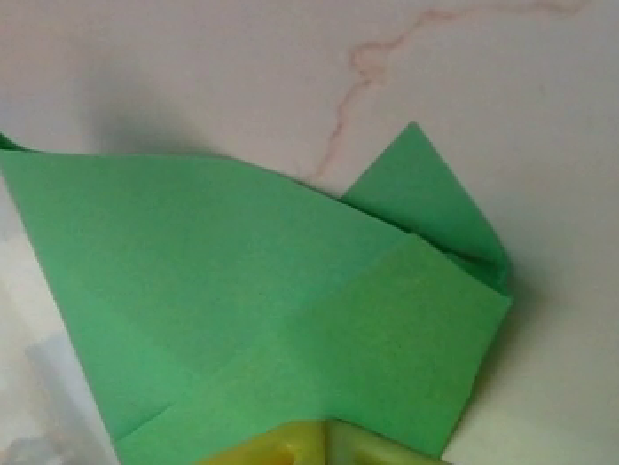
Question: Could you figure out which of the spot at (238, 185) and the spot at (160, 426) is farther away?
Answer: The spot at (160, 426)

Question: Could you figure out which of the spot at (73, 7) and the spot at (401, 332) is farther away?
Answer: The spot at (73, 7)

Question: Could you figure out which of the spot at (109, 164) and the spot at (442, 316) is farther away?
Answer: The spot at (109, 164)

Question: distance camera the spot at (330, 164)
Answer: Around 74 mm

